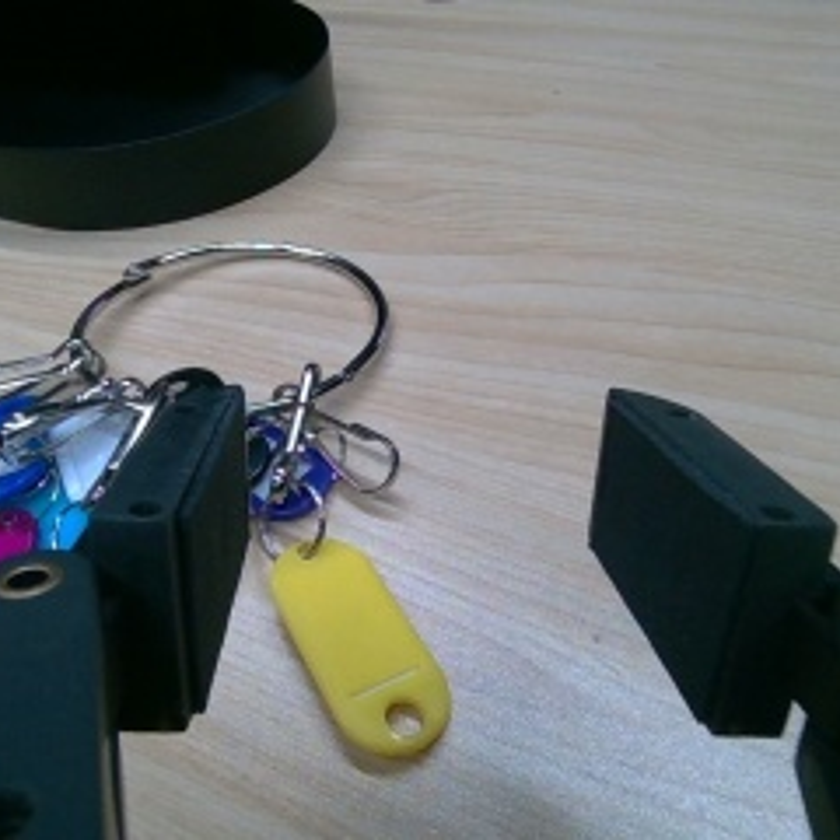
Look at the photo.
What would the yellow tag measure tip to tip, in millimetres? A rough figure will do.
43
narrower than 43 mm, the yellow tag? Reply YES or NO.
YES.
